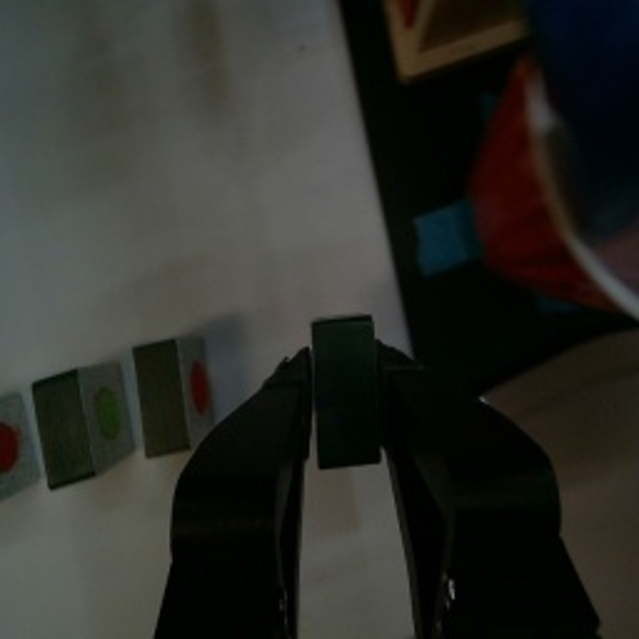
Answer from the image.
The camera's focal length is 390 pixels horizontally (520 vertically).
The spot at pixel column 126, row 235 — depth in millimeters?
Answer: around 200 millimeters
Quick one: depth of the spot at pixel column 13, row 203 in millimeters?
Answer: around 202 millimeters
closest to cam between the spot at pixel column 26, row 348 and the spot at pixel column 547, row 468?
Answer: the spot at pixel column 547, row 468
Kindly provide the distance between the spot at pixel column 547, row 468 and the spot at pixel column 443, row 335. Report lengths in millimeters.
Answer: around 128 millimeters
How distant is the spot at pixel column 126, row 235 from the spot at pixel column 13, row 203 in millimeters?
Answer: around 61 millimeters
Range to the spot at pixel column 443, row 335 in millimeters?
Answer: around 198 millimeters
